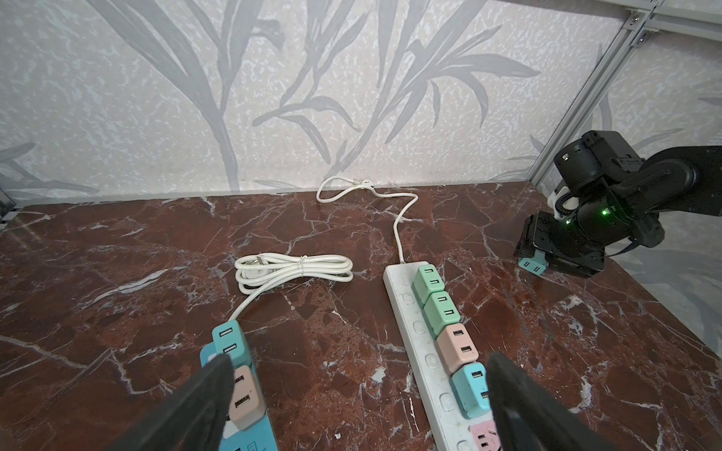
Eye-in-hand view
> Which way should the cube-shaped teal plug at (229, 339) slide to reach the nearer side edge of the photo, right or left?
left
> After a vertical flip (top swapped with bottom), which half of the image would the cube-shaped teal plug at (229, 339) be in, right or left?
left
